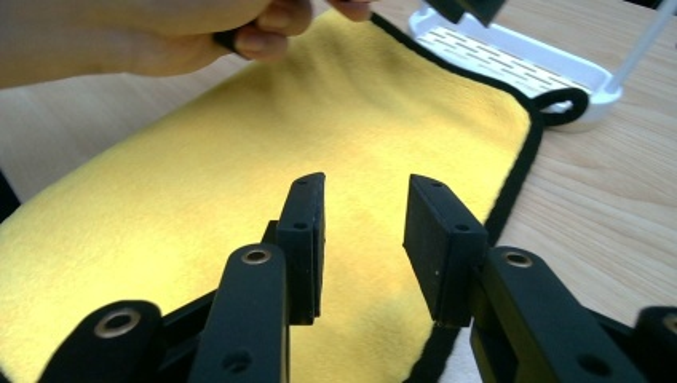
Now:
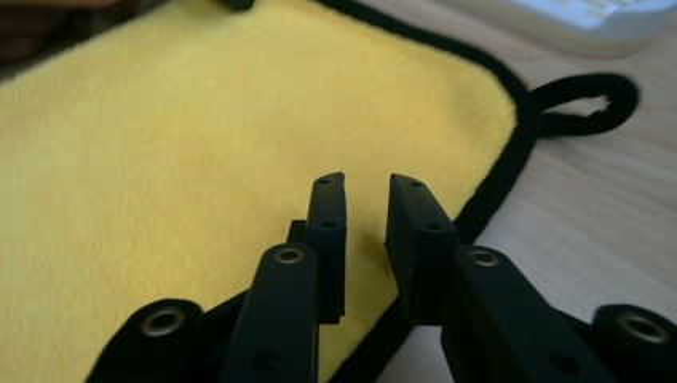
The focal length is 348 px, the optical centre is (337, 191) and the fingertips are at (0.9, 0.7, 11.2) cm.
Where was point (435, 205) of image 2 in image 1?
[460, 206]
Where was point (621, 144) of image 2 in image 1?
[585, 190]
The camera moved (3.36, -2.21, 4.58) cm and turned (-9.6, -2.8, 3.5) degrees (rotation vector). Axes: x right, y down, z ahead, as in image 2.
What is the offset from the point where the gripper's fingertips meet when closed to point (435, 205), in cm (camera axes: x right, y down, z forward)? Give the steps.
Match in image 1: (460, 206)
Lens distortion: small
Without the rotation = (460, 206) rotated by (9.6, 2.8, -3.5) degrees = (480, 139)
Disparity in y = 139 - 205 = -66 px
Pixels from centre = 139 - 191 = -52 px
Depth = (focal length × move down - pixels from centre × move ahead) / disparity = (348 × (-2.21) - (-52) × 4.58) / (-66) = (-769.08 - (-238.16)) / (-66) = -530.92 / (-66) = 8.0 cm
Right of the camera = (x - centre x) × depth / focal length = (435 - 337) × 8.0 / 348 = 2.3 cm
Down from the camera = (y - centre y) × depth / focal length = (205 - 191) × 8.0 / 348 = 0.3 cm
From the fingertips = (right, down, depth) - fingertips = (2.3, 0.3, 8.0) - (0.9, 0.7, 11.2) = (1.4, -0.4, -3.2) cm
Would the fingertips close on that exact spot? maybe
